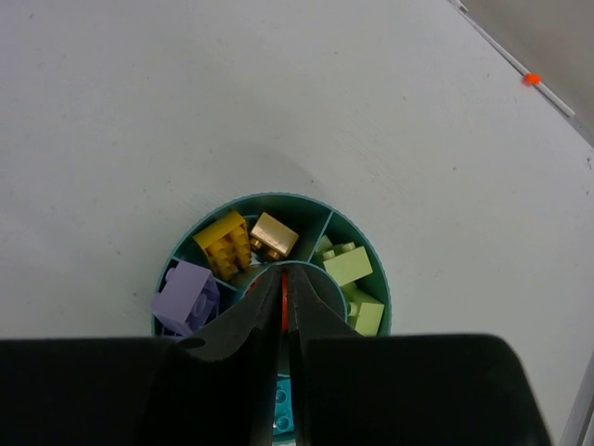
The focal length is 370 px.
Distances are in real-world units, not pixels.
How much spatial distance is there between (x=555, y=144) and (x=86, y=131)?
0.511m

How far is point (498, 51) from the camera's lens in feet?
1.477

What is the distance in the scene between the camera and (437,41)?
413 millimetres

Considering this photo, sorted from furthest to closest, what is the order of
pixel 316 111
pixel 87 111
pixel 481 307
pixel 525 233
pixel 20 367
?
1. pixel 525 233
2. pixel 481 307
3. pixel 316 111
4. pixel 87 111
5. pixel 20 367

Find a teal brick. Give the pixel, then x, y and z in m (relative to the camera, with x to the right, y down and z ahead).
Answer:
(284, 409), at (-0.009, 0.109, 0.217)

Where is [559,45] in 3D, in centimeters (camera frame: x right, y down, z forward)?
(31.2, -21.5, 43.4)

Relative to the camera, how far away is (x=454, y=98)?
40.8 centimetres

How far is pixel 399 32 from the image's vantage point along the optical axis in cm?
39.9

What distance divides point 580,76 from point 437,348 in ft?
1.867

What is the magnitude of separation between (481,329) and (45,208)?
411 millimetres

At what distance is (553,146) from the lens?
0.445 metres

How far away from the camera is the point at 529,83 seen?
1.475 ft

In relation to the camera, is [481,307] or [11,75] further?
[481,307]

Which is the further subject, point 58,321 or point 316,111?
point 316,111

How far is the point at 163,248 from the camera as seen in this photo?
11.60 inches

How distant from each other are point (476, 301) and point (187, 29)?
1.266ft

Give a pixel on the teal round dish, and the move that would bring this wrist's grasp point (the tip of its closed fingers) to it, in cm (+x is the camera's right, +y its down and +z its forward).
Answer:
(278, 198), offset (-0.8, -3.7, 8.6)

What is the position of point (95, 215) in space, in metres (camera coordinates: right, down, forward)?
(-0.158, -0.008, 0.283)

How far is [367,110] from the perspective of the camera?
37.1 cm

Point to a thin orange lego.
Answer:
(284, 301)

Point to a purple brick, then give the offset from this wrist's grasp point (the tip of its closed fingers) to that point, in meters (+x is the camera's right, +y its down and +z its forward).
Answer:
[187,293], offset (-0.053, 0.016, 0.043)
